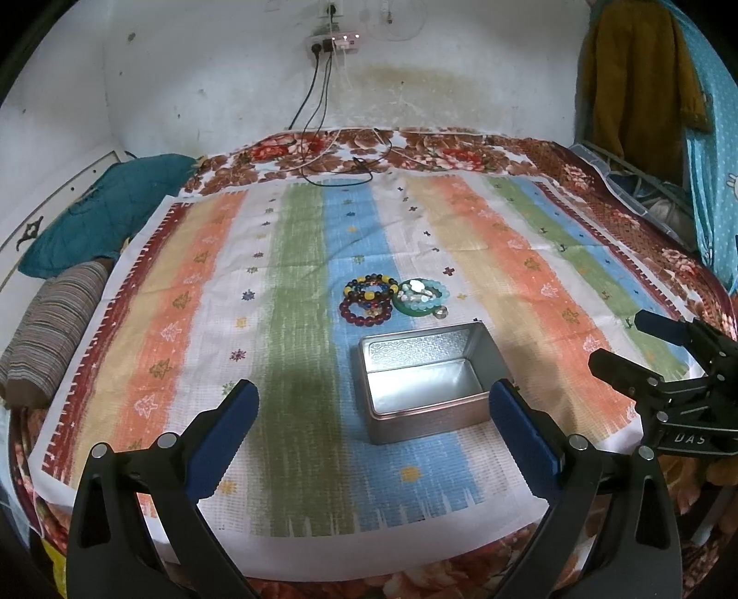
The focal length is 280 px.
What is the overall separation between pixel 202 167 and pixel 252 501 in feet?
3.44

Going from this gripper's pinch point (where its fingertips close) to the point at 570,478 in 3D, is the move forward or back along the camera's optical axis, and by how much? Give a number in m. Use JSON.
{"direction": "back", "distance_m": 0.080}

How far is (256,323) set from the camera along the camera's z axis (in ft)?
1.24

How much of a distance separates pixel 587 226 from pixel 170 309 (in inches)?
41.30

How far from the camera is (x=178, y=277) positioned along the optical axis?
45.3cm

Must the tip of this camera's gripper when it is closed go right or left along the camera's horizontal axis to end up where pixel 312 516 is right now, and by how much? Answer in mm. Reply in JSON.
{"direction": "left", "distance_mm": 56}

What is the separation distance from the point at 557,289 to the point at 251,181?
0.85 meters

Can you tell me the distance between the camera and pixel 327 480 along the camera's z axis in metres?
0.23

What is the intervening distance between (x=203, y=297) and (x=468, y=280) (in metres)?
0.44

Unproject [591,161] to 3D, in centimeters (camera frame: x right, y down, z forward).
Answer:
(99.5, -65.6, 88.8)

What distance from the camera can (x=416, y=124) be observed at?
945 millimetres

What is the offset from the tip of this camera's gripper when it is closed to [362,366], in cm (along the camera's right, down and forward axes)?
(-1.1, 2.8, 14.9)

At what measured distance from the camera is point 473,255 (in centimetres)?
49.7

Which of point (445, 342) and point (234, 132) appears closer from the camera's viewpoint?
point (445, 342)

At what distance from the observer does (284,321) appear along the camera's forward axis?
0.38m

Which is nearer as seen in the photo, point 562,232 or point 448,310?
point 448,310

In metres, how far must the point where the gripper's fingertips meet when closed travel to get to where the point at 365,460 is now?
0.17

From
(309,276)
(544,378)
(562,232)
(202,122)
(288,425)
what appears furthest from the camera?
(202,122)

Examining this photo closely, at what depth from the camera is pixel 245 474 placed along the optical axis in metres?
0.23

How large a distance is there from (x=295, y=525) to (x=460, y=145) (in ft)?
3.75

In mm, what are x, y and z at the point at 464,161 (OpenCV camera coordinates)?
(315, -494, 861)

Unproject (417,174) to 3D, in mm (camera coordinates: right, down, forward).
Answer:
(127, -382, 768)

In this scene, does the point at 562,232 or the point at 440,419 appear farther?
the point at 562,232

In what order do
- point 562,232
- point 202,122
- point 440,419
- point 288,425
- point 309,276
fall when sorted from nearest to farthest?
1. point 440,419
2. point 288,425
3. point 309,276
4. point 562,232
5. point 202,122

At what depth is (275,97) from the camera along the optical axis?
0.79 m

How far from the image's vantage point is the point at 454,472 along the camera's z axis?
9.24 inches
